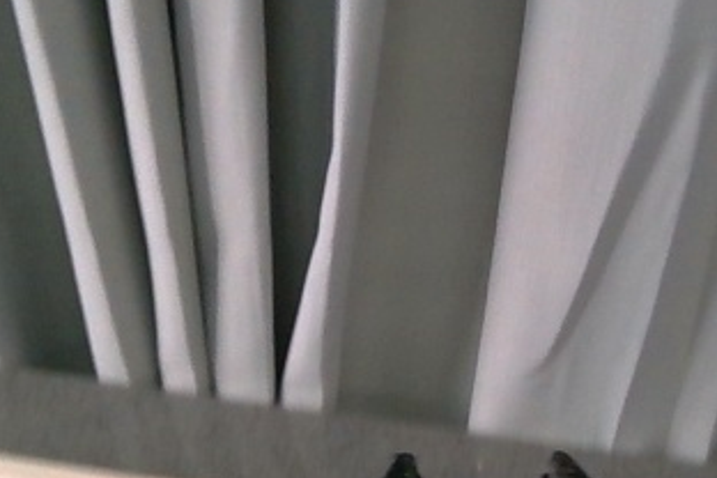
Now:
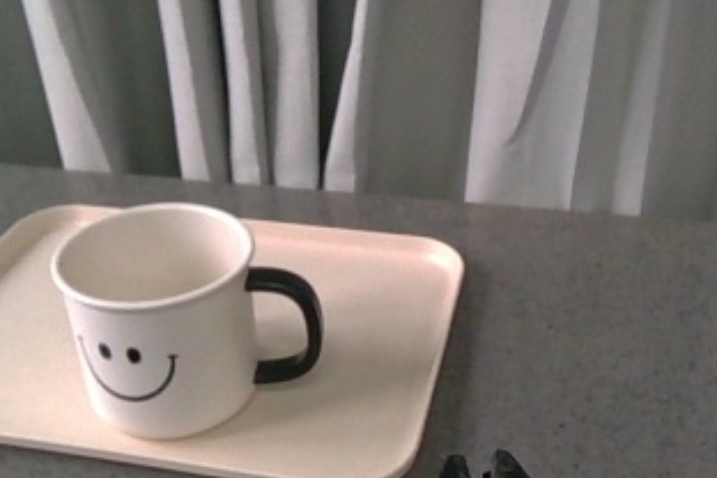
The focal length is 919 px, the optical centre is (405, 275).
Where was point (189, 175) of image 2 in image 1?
[105, 375]
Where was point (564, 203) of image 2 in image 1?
[603, 444]
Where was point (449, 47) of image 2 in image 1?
[453, 240]
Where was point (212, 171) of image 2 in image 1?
[133, 373]
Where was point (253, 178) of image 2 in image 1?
[188, 385]
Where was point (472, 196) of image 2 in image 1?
[479, 425]
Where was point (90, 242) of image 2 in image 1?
out of view
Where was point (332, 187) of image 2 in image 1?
[292, 403]
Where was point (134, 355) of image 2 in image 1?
out of view
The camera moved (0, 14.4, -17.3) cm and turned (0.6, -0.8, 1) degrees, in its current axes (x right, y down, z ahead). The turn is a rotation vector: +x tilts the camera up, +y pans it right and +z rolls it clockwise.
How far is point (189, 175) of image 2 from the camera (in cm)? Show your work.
Same point in image 1: (105, 375)
Lens distortion: small
Without the rotation = (105, 375) rotated by (-0.6, 0.8, -1) degrees = (121, 389)
Parallax in y = 389 − 175 = 214 px
Pixels from centre = 389 − 275 = 114 px
Depth = (focal length × move down − pixels from centre × move ahead) / parallax = (919 × 14.4 − 114 × (-17.3)) / 214 = (13233.6 − (-1972.2)) / 214 = 15205.8 / 214 = 71.1 cm
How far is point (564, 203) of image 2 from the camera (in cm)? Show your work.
Same point in image 1: (603, 444)
Lens distortion: small
Without the rotation = (603, 444) rotated by (-0.6, 0.8, -1) degrees = (620, 451)
Parallax in y = 451 − 203 = 248 px
Pixels from centre = 451 − 275 = 176 px
Depth = (focal length × move down − pixels from centre × move ahead) / parallax = (919 × 14.4 − 176 × (-17.3)) / 248 = (13233.6 − (-3044.8)) / 248 = 16278.4 / 248 = 65.6 cm
